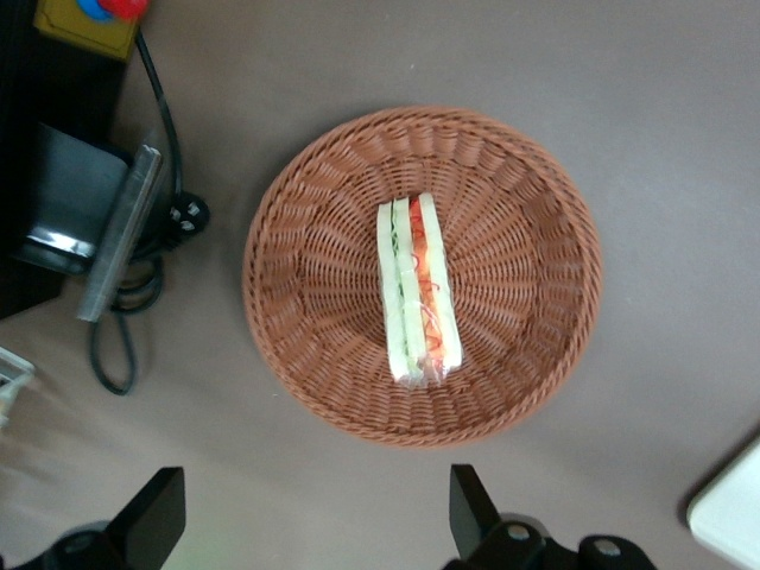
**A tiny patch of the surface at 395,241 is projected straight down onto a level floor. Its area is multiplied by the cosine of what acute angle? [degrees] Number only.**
48

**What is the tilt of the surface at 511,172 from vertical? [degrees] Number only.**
36

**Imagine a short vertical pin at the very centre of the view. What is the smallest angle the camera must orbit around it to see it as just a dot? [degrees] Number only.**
16

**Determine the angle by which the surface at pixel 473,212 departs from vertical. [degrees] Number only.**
82

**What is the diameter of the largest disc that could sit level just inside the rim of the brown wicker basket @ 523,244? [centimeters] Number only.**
27

